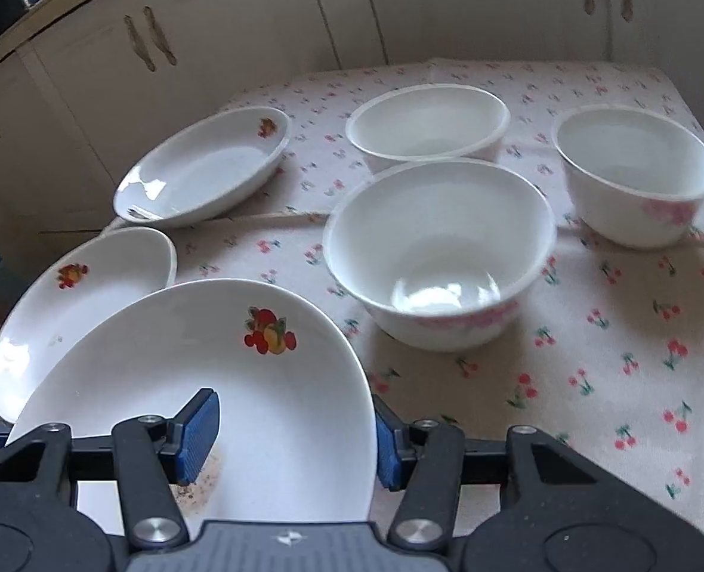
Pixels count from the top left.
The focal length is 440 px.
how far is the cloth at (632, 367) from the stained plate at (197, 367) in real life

Roughly 20.6 centimetres.

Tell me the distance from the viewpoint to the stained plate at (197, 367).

Roughly 17.5 centimetres from the viewpoint.

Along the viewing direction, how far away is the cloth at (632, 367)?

Looks like 18.8 centimetres.

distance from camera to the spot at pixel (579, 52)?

About 57.2 centimetres from the camera.

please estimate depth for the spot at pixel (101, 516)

It's roughly 13.5 centimetres from the lens.

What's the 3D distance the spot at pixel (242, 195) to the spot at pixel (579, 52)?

About 59.4 centimetres.

